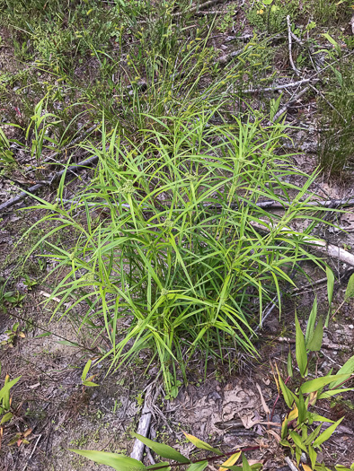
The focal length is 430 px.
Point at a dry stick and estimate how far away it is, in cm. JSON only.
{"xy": [53, 334], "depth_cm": 90.0}
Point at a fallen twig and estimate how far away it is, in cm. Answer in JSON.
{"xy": [294, 341], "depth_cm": 91.2}
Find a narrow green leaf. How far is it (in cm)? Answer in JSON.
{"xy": [300, 348], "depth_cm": 77.4}
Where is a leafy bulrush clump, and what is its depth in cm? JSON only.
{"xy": [179, 237], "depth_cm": 79.0}
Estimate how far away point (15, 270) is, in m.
1.090
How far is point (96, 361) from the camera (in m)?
0.934
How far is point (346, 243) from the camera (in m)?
1.003
